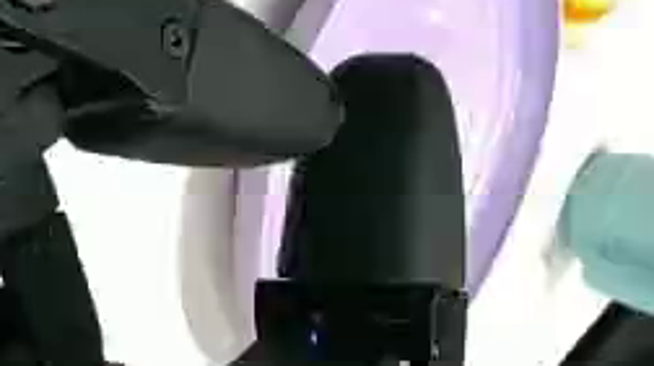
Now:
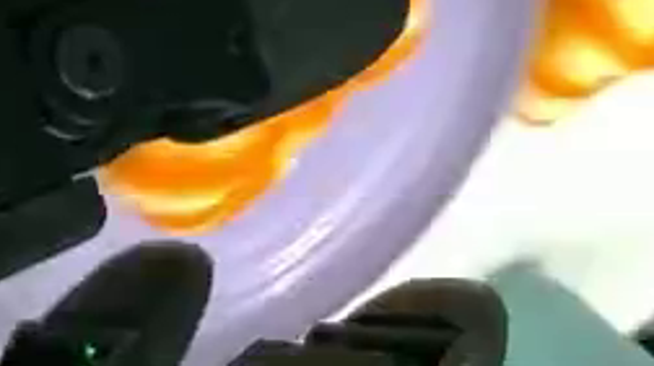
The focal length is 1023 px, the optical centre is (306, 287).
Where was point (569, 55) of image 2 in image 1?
out of view
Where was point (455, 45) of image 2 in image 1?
[506, 22]
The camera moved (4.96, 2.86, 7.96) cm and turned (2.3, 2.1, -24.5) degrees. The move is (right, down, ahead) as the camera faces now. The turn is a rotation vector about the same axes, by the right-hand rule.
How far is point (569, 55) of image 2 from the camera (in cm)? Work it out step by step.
Same point in image 1: out of view, so can't triangulate
Estimated depth ≈ 35.2 cm
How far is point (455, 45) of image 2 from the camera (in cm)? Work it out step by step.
Same point in image 1: (506, 22)
Lens distortion: small
With the camera's turn undone = (506, 22) rotated by (-2.3, -2.1, 24.5) degrees = (549, 163)
Shift in y = 163 - 45 = 118 px
Pixels from centre = 163 - 287 = -124 px
Depth = (focal length · move down - pixels from centre · move ahead) / shift = (1023 · 2.86 - (-124) · 7.96) / 118 = (2925.78 - (-987.04)) / 118 = 3912.82 / 118 = 33.2 cm
